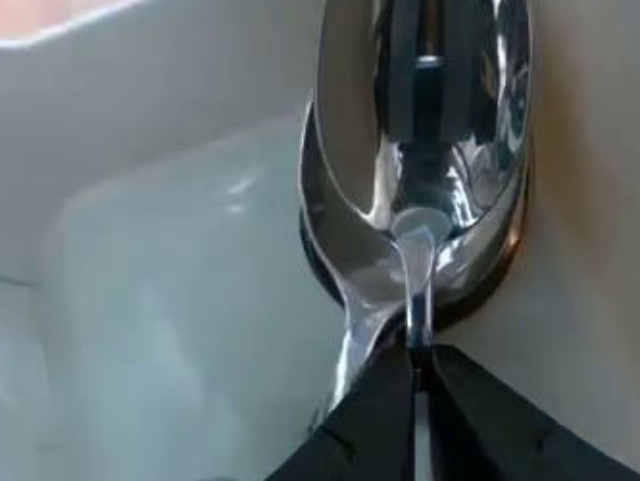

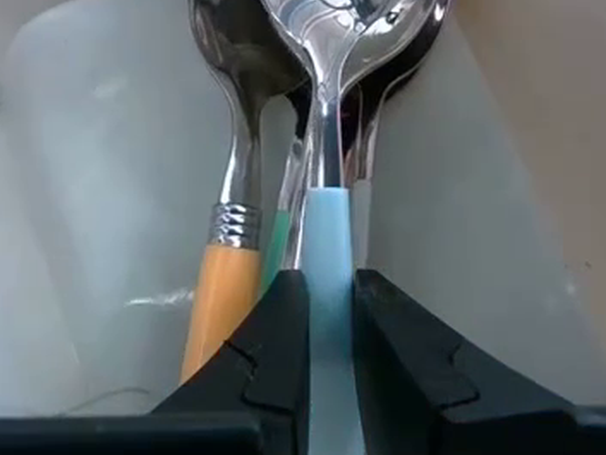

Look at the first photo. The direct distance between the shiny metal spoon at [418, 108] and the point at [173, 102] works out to 8.1cm.
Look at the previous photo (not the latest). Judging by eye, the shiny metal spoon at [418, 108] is 10.6cm from the camera.
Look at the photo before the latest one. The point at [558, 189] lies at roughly 13.6cm from the camera.
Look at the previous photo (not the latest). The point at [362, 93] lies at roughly 10.9cm from the camera.
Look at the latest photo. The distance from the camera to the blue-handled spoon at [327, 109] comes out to 10.7cm.
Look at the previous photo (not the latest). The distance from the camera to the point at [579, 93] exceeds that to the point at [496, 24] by 3.2cm.
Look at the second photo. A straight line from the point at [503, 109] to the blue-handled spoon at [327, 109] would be 6.4cm long.
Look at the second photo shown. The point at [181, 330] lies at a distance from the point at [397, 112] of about 8.0cm.
